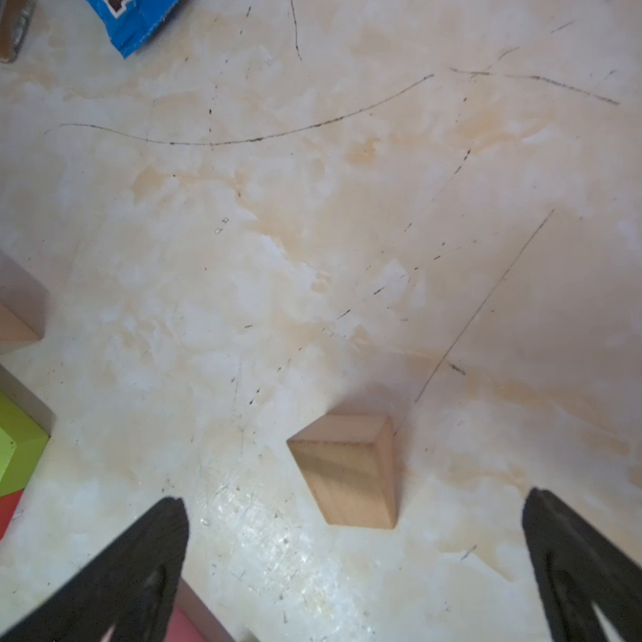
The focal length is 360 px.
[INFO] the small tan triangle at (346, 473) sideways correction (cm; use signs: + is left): 0.3
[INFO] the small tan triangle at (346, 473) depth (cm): 12.6
